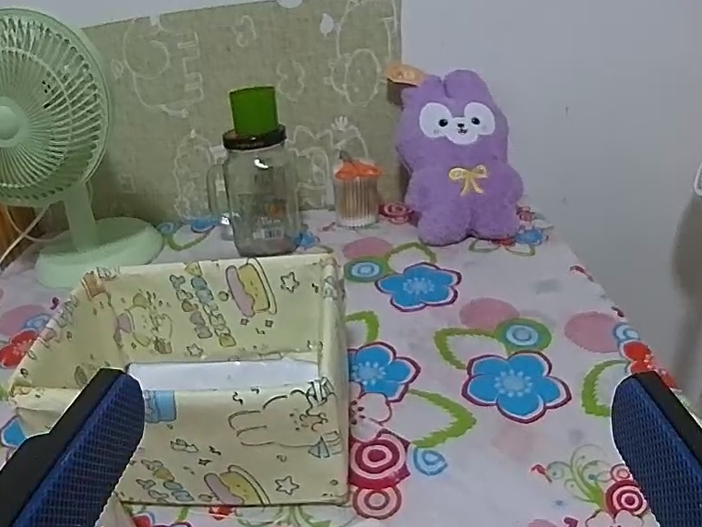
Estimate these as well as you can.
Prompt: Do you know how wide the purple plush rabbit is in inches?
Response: Around 4.7 inches across.

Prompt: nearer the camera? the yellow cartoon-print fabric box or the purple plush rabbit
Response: The yellow cartoon-print fabric box is closer.

